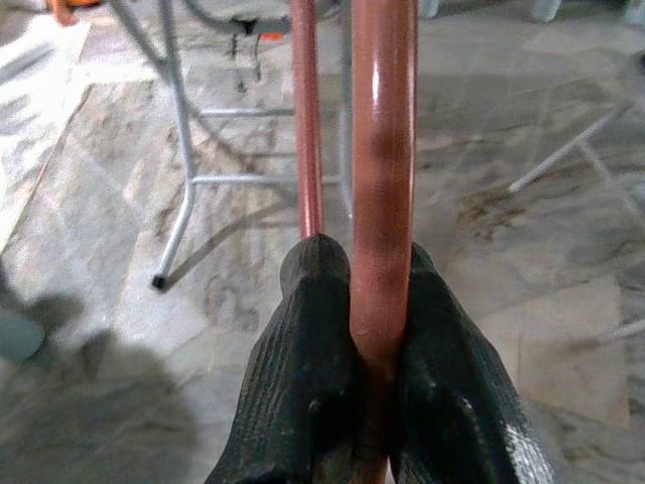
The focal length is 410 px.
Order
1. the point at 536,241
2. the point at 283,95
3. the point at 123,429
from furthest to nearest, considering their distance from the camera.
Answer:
the point at 283,95 → the point at 536,241 → the point at 123,429

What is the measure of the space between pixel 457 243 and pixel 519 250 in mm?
149

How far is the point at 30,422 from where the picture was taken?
0.806m

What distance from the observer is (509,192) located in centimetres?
107.8

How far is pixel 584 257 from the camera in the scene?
974 mm

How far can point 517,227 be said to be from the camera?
1015 millimetres

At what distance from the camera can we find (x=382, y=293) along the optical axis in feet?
0.198

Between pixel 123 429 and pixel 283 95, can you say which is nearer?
pixel 123 429

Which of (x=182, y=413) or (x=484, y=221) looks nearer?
(x=182, y=413)

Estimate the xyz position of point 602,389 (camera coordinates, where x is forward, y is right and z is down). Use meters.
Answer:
(0.832, 0.570, 0.308)

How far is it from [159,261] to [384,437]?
964 mm

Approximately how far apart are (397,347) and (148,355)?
35.03 inches

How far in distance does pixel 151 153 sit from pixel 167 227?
0.856ft

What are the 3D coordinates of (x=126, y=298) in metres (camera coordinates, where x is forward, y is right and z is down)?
(0.899, -0.427, 0.134)

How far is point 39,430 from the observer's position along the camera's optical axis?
0.802 m

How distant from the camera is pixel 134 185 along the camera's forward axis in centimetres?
106.8

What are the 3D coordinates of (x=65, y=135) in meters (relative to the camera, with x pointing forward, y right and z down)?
(1.158, -0.723, -0.288)

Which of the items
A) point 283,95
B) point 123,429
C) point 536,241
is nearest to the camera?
point 123,429

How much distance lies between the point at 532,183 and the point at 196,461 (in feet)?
3.393

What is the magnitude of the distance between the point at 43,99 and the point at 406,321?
1.514 metres

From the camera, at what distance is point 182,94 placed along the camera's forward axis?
0.802m

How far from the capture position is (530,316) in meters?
0.895
